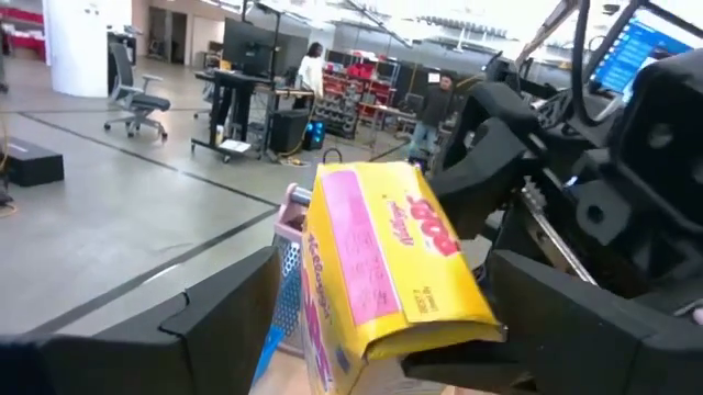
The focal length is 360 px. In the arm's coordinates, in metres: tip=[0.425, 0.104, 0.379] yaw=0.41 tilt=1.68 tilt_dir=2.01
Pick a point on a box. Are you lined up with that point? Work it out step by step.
Box: at (393, 302)
Going straight down, the gripper lands at: (387, 263)
Offset right in the image: about -0.001 m
Offset up in the image: about -0.024 m
Image right, in the arm's axes = (cos(yaw), sin(yaw)) = (cos(0.41), sin(0.41)) = (0.917, 0.399)
Image up, in the arm's axes = (-sin(yaw), cos(yaw)) = (-0.399, 0.917)
Move = offset right * image right + offset up * image up = -0.001 * (0.917, 0.399) + (-0.024) * (-0.399, 0.917) = (0.009, -0.022) m
New position = tip + move = (0.425, 0.104) + (0.009, -0.022) = (0.434, 0.082) m
Distance to move = sqrt(0.009^2 + (-0.022)^2) = 0.024 m
Lined up (within 0.02 m)? 0.024 >= 0.02, so no
